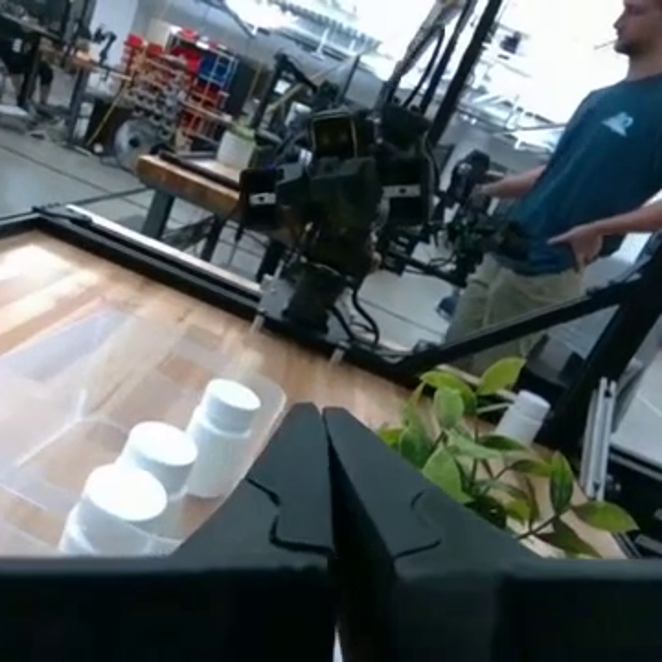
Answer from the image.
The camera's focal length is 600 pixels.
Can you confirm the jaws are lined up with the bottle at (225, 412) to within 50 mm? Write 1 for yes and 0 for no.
0
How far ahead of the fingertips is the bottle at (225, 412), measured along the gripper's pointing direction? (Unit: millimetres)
Around 233 mm forward.
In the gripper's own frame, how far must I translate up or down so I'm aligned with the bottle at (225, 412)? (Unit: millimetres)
Go 114 mm down.
